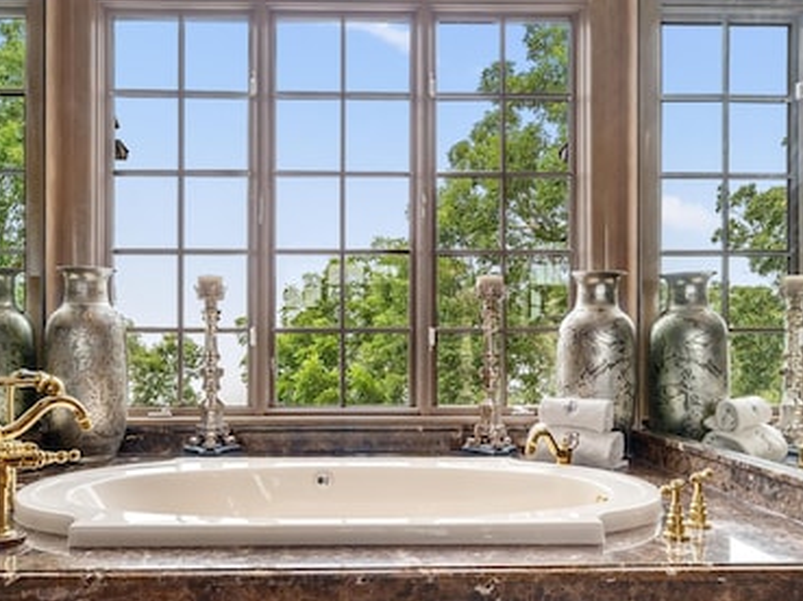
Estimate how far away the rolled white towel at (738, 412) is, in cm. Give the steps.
Opposite edges: (704, 421), (772, 414)
Actual size ≈ 19.1 cm
Size in the image = √((772 - 704)² + (421 - 414)²) = 68 px
Focal length ≈ 800 px
Depth = focal length × actual size / size in the image = 800 × 19.1 / 68 = 224.7 cm
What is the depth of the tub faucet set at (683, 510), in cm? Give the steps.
Opposite edges: (699, 469), (699, 540)
Actual size ≈ 15.3 cm
Size in the image = 540 - 469 = 71 px
Depth = focal length × actual size / size in the image = 800 × 15.3 / 71 = 172.4 cm
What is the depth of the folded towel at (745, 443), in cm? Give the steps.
Opposite edges: (705, 435), (788, 453)
Actual size ≈ 22.5 cm
Size in the image = √((788 - 705)² + (453 - 435)²) = 85 px
Depth = focal length × actual size / size in the image = 800 × 22.5 / 85 = 211.8 cm
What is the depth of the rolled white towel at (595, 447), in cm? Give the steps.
Opposite edges: (572, 450), (625, 450)
Actual size ≈ 16.4 cm
Size in the image = 625 - 572 = 53 px
Depth = focal length × actual size / size in the image = 800 × 16.4 / 53 = 247.5 cm
